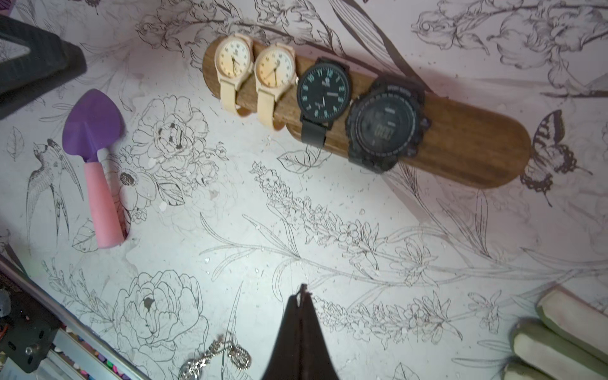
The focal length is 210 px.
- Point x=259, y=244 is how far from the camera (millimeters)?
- 253 mm
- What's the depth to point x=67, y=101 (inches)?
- 12 in
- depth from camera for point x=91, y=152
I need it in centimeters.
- 27 cm
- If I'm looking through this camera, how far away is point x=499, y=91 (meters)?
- 0.22 m
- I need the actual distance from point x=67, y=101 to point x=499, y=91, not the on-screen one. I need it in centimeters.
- 56 cm
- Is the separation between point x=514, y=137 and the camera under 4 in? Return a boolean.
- false
